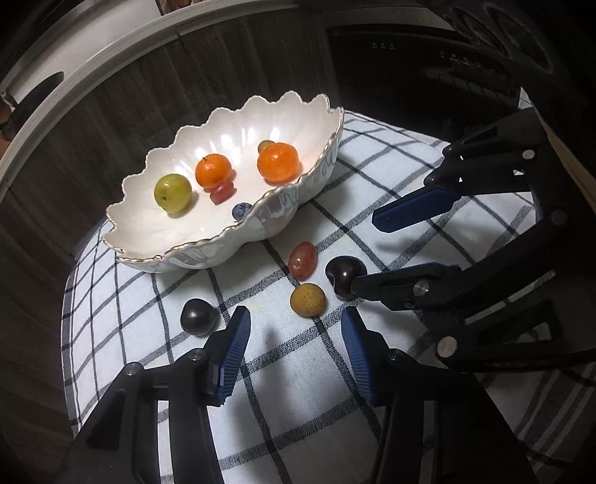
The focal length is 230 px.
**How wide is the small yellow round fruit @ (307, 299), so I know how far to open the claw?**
about 2.3 centimetres

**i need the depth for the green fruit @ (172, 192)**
about 22.9 centimetres

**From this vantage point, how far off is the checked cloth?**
about 11.1 centimetres

